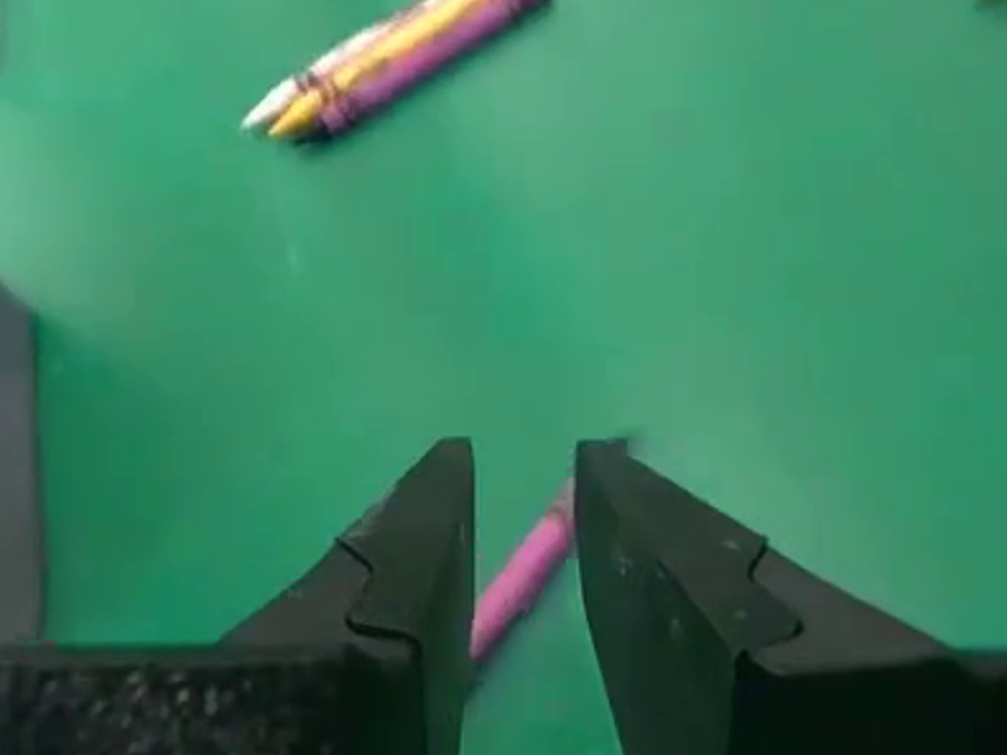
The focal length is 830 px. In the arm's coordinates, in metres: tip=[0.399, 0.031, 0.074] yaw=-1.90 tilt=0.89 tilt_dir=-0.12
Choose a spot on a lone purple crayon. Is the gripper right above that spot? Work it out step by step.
Lone purple crayon: at (521, 575)
Spot straight below the gripper: (588, 595)
Gap right in the image ≈ -0.013 m
Gap up in the image ≈ 0.004 m
Image right, in the arm's axes = (cos(yaw), sin(yaw)) = (cos(-1.90), sin(-1.90)) = (-0.323, -0.946)
Image up, in the arm's axes = (-sin(yaw), cos(yaw)) = (0.946, -0.323)
Move = gap right × image right + gap up × image up = -0.013 × (-0.323, -0.946) + 0.004 × (0.946, -0.323) = (0.008, 0.011) m
Target = tip + move = (0.399, 0.031) + (0.008, 0.011) = (0.407, 0.042) m
Length of the move = √(0.008² + 0.011²) = 0.014 m
Lined up (within 0.02 m)? 0.014 < 0.02, so yes
